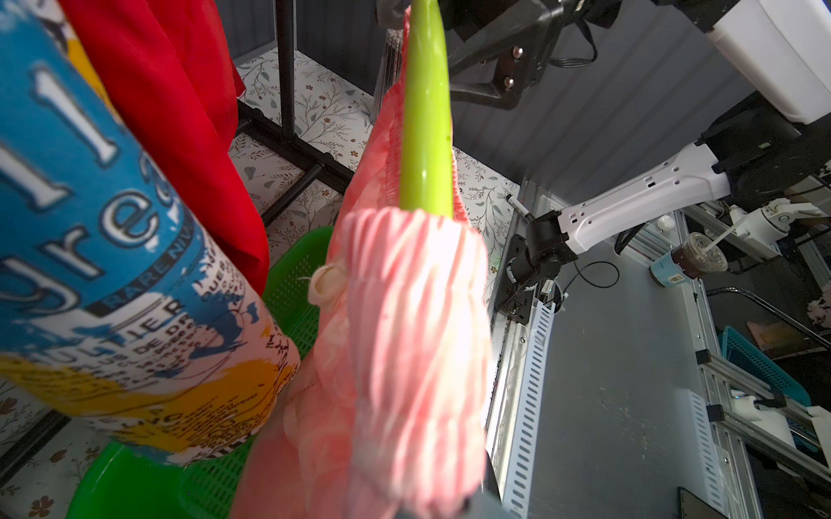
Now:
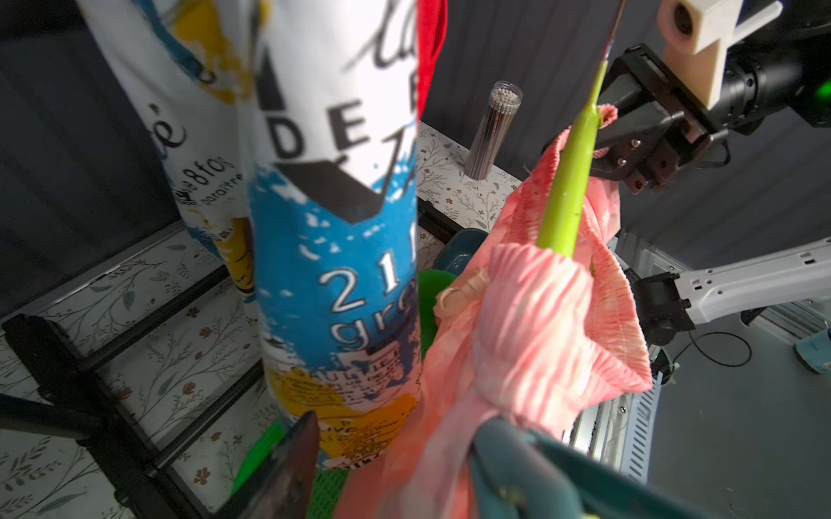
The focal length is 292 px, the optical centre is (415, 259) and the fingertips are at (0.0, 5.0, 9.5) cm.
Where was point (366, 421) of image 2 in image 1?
[192, 403]
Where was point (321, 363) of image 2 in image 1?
[26, 340]
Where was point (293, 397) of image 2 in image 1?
[43, 395]
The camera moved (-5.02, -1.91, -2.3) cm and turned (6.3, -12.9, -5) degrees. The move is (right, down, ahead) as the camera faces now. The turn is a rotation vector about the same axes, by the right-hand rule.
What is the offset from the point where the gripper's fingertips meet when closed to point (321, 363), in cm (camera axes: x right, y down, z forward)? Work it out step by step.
Match in image 1: (26, 340)
Lens distortion: small
With the camera's turn undone = (26, 340) rotated by (-6.3, 12.9, 5) degrees = (156, 328)
Shift in x = 156 - 321 = -165 px
Pixels from centre = 156 - 415 = -259 px
Depth = (focal length * move right - pixels from centre * move ahead) / shift = (292 * (-5.02) - (-259) * (-2.3)) / (-165) = (-1465.84 - 595.7) / (-165) = -2061.54 / (-165) = 12.5 cm
Right of the camera: about -4.0 cm
Down from the camera: about 4.2 cm
From the fingertips = (right, down, depth) - fingertips = (-4.0, 4.2, 12.5) - (0.0, 5.0, 9.5) = (-4.0, -0.8, 3.0) cm
Between the fingers? no
